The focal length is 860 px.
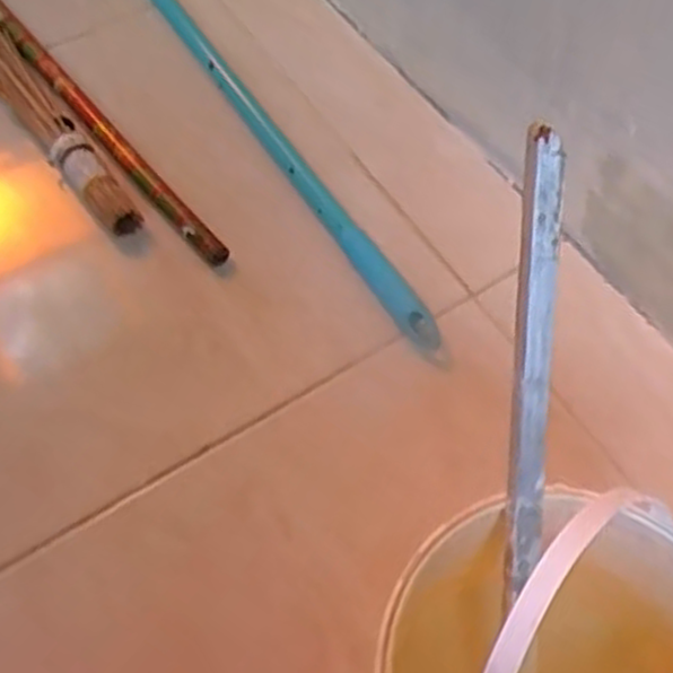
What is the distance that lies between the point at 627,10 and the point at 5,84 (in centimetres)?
60.0

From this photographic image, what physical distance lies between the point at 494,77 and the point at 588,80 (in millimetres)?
132

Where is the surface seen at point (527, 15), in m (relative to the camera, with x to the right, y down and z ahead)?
(0.151, -0.252, 0.651)

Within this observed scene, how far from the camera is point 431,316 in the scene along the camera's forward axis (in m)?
0.714

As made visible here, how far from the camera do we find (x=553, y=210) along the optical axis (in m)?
0.382

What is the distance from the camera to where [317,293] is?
2.430ft

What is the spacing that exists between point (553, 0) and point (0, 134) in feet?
2.826

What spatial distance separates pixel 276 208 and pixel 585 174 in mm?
271

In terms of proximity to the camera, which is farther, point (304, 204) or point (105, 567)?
point (304, 204)

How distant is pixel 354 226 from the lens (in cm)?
75.1

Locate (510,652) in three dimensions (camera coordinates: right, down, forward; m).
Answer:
(0.064, 0.113, 0.326)

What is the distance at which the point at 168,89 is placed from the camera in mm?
824

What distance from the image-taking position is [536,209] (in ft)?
1.249

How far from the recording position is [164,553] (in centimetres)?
63.9

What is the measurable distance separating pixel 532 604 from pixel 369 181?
528mm

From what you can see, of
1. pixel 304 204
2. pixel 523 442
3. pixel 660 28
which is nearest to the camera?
pixel 523 442

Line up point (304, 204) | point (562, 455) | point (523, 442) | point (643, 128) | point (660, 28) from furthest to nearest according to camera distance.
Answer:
point (304, 204), point (562, 455), point (643, 128), point (660, 28), point (523, 442)

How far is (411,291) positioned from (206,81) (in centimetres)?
30.6

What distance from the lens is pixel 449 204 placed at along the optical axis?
77.6cm

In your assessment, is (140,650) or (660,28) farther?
(140,650)

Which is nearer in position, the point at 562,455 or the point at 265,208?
the point at 562,455

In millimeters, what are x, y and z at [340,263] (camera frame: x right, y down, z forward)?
(4, -64, 745)

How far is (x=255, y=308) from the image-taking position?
74.4cm
